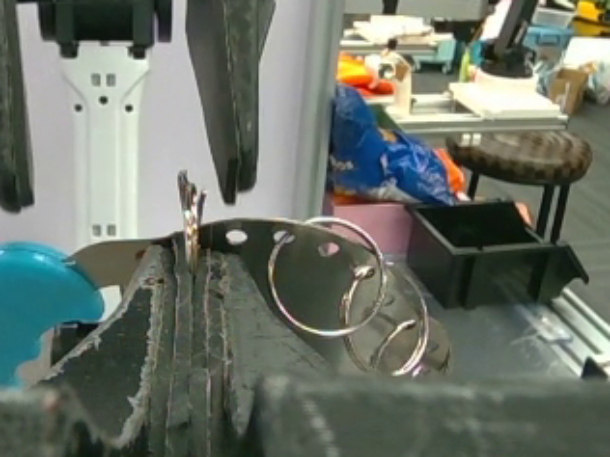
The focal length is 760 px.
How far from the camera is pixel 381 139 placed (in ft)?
2.90

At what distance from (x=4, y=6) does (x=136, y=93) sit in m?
0.38

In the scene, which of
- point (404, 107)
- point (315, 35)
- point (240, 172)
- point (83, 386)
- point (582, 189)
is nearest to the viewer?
point (83, 386)

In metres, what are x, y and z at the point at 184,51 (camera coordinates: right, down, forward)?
(-0.127, -0.186, 0.776)

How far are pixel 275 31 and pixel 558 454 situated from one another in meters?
0.80

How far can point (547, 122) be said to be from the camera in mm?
1440

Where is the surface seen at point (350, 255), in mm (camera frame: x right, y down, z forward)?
(8, 5, 148)

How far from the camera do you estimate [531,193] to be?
6.555 ft

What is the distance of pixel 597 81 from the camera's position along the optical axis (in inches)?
178.29

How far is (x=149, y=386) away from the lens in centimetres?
8.2

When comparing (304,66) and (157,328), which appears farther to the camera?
(304,66)

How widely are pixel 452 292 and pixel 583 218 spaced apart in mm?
2398

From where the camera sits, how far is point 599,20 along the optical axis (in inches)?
182.86

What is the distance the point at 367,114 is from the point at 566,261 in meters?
0.27

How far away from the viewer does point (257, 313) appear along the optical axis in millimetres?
107

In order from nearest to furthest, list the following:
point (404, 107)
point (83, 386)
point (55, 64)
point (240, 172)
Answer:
1. point (83, 386)
2. point (240, 172)
3. point (55, 64)
4. point (404, 107)

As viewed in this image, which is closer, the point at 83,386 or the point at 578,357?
the point at 83,386

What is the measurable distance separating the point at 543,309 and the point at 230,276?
817 mm

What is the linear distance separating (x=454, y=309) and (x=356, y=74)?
2.006ft

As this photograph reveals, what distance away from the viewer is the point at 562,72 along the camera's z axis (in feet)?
14.56

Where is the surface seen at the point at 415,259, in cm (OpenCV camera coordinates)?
(12.7, 3.5, 91.4)

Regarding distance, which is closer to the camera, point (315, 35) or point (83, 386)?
point (83, 386)

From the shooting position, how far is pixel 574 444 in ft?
0.12
